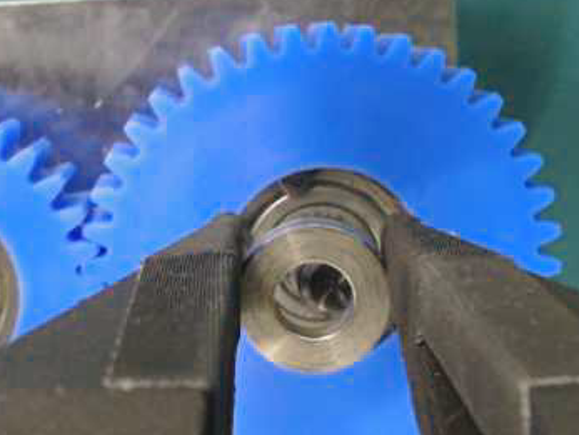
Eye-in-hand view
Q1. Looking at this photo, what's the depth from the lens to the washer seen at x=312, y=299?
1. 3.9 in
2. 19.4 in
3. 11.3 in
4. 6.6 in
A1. 4

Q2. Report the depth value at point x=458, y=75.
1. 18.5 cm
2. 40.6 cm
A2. 1

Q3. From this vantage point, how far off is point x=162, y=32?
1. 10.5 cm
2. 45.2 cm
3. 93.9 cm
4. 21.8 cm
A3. 4

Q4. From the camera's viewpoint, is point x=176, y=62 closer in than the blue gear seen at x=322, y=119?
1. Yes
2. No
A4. 2

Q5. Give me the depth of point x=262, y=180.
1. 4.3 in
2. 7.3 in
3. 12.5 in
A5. 2

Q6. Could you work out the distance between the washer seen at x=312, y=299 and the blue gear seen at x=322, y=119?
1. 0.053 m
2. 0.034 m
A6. 2

